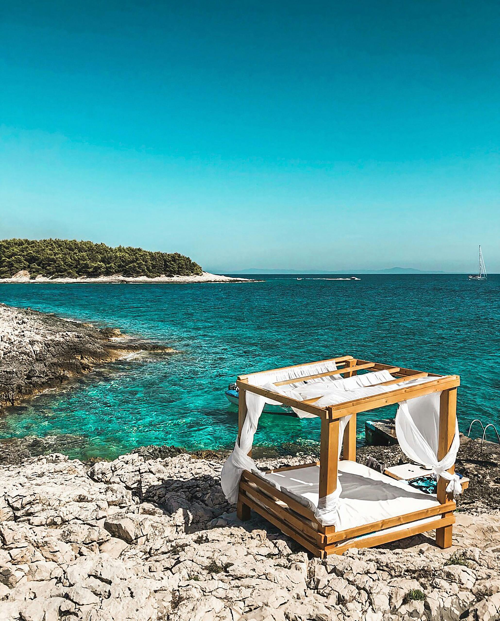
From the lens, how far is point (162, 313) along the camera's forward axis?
2136 inches

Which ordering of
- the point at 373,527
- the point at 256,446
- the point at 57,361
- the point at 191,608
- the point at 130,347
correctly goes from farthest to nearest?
1. the point at 130,347
2. the point at 57,361
3. the point at 256,446
4. the point at 373,527
5. the point at 191,608

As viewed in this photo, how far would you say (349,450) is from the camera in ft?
30.8

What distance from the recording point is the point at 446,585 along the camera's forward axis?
5969mm

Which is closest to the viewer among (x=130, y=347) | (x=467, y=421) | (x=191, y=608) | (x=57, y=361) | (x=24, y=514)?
(x=191, y=608)

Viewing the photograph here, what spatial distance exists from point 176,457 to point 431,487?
6.24 m

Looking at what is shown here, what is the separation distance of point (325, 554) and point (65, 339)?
23.3 meters

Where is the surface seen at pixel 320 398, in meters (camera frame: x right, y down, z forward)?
(1.12, 1.40, 7.12)

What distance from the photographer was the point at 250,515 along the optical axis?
823 centimetres

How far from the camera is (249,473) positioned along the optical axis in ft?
26.3

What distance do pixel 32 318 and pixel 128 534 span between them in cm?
3040

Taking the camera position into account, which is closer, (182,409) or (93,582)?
(93,582)

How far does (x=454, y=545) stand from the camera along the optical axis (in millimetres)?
7555

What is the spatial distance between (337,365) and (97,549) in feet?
19.2

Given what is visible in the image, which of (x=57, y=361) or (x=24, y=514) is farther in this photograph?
(x=57, y=361)

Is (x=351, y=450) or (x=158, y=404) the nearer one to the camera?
(x=351, y=450)

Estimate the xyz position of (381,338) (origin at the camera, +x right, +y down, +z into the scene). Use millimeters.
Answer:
(11088, 2342, 37875)

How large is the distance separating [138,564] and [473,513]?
21.2 ft

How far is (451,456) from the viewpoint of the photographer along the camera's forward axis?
24.3 ft

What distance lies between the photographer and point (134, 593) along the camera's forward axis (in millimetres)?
5754

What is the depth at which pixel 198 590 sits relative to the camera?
588 cm

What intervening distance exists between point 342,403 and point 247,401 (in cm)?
200

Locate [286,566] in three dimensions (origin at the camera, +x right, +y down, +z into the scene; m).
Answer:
(0.52, 3.69, 6.48)
